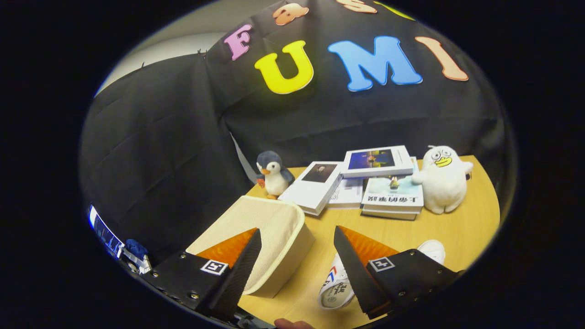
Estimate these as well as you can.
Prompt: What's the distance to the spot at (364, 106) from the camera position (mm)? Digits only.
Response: 558

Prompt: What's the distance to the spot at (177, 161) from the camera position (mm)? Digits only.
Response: 735

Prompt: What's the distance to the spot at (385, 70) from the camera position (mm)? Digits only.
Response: 400

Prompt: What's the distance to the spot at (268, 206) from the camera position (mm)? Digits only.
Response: 350

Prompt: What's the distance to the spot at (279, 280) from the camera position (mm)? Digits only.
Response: 242

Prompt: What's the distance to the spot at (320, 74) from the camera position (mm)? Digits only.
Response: 557

